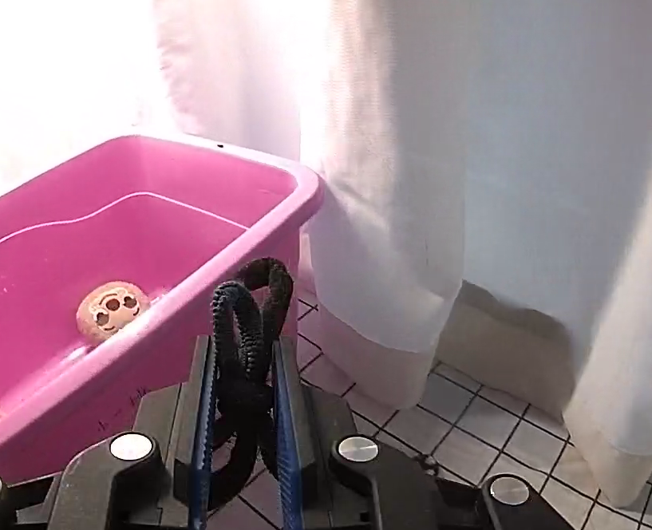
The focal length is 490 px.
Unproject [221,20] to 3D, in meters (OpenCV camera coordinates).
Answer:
(-0.080, -0.201, 0.363)

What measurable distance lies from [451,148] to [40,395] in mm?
246

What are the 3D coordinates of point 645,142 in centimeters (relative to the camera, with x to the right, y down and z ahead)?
(18.6, -6.5, 23.3)

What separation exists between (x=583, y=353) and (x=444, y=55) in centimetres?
23.0

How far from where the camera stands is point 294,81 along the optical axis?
388mm

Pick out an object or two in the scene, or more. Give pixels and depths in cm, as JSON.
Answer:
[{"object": "gridded tablecloth", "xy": [517, 456], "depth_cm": 35.2}]

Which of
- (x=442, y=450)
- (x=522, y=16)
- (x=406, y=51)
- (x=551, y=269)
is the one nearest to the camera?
(x=406, y=51)

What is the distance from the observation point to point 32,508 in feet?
0.203

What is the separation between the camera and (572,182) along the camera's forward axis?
0.968 ft

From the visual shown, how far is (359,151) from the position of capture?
28.7 centimetres

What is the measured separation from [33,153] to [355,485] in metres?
0.630

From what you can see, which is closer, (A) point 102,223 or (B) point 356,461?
(B) point 356,461

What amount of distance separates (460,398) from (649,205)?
0.239 meters

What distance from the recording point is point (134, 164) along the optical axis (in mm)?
440

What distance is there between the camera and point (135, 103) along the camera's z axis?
16.29 inches

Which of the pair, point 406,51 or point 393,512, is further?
point 406,51

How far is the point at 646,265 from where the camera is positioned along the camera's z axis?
0.227 metres

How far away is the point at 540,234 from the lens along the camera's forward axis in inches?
12.91
